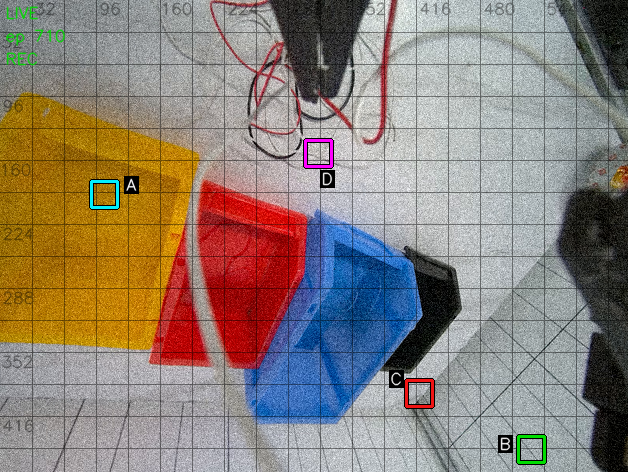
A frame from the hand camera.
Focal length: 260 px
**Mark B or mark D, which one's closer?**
mark D

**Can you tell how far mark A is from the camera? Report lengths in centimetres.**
26.4 centimetres

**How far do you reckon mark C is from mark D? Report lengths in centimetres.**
66.6 centimetres

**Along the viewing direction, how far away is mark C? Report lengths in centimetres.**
68.7 centimetres

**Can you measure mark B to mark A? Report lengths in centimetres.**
82.4 centimetres

